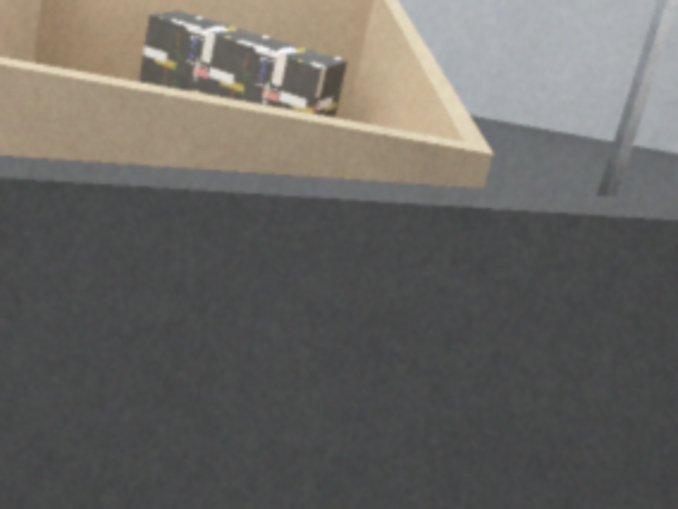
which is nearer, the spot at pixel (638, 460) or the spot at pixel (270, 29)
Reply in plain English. The spot at pixel (638, 460) is nearer the lens.
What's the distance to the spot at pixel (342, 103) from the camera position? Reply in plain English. Looks like 1.202 m.
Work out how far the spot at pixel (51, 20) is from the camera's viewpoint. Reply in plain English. I'd estimate 1.141 m.
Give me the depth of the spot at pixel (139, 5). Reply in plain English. Estimated at 1.141 m.
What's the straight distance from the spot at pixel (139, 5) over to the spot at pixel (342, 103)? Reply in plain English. Around 0.260 m, point to point.
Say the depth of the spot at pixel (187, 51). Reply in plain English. Estimated at 1.050 m.
